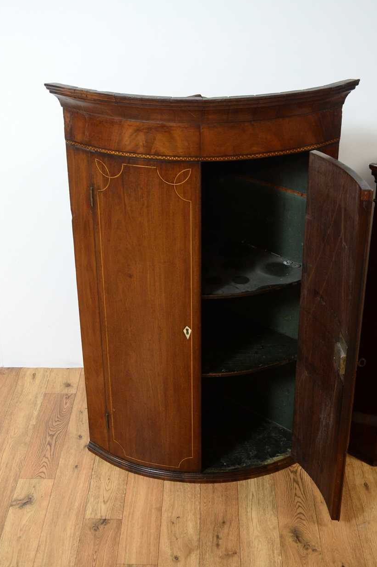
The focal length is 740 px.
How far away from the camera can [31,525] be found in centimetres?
297

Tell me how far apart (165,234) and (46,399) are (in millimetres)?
1422

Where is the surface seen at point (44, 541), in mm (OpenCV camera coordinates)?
(-560, 1002, 2901)

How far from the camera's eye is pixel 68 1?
317cm

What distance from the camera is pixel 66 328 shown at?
389 cm

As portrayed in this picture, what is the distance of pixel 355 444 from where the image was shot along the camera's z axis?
3.32 metres

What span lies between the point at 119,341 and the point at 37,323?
1.01m

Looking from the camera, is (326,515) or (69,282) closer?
(326,515)

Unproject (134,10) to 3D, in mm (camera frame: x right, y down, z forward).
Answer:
(-234, -1179, 3170)

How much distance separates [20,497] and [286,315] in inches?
53.9

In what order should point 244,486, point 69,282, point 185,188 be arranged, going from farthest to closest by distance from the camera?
point 69,282
point 244,486
point 185,188

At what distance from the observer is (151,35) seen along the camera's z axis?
321 centimetres

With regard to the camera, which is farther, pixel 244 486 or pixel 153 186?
pixel 244 486

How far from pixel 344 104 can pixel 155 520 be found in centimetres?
198

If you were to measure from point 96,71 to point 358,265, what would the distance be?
5.24ft

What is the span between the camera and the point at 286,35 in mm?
3194

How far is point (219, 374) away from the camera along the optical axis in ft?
9.87

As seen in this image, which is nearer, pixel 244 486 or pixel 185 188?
pixel 185 188

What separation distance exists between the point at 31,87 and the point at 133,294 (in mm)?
1138

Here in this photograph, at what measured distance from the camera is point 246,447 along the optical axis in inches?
131

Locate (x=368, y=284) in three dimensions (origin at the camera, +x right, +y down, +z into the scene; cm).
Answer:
(73, 0, 301)

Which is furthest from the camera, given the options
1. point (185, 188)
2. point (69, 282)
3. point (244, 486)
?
point (69, 282)

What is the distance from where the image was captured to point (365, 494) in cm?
313
